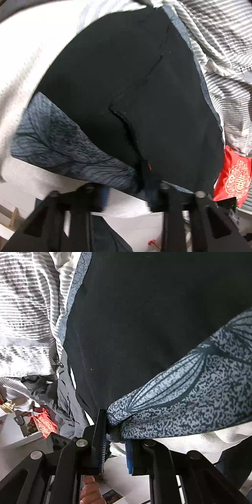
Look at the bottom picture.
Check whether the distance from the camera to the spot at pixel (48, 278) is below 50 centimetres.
Yes.
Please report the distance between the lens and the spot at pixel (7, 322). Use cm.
38.2 centimetres.
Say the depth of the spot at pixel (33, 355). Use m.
0.573 metres.
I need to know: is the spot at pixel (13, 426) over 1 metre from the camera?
Yes.
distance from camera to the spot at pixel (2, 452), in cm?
219.7 centimetres.
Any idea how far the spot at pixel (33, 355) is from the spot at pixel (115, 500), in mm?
3796 millimetres.
